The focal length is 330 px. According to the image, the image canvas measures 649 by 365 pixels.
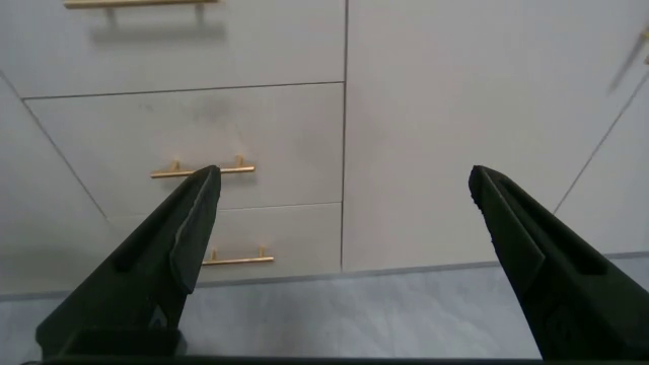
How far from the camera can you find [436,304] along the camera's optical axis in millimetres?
738

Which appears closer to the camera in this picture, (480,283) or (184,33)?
(184,33)

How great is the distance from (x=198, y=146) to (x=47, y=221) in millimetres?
312

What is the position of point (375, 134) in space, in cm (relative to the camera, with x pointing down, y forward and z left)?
(-6.3, 44.8, -7.1)

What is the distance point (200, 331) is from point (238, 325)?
3.32 inches

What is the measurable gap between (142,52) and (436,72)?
1.080 ft

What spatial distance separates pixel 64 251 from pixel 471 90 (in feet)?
2.340

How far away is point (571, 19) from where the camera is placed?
360 millimetres

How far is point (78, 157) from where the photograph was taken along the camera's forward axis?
0.444 meters

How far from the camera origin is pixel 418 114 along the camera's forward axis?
16.96 inches

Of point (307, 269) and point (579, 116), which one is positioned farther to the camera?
point (307, 269)

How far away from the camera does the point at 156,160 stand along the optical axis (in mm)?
456

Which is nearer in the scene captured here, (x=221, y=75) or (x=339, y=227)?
(x=221, y=75)

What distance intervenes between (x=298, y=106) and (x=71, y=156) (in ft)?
1.031

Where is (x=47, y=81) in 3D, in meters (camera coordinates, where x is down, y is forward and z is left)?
(-0.111, 0.368, 0.309)

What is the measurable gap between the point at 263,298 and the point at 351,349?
222mm

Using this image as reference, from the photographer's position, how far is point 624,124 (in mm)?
470

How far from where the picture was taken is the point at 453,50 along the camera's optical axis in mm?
373

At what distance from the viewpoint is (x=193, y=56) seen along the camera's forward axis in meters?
0.359

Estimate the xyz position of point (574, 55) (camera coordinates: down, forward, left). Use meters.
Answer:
(-0.149, 0.390, -0.297)

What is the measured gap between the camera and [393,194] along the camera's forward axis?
0.531 m
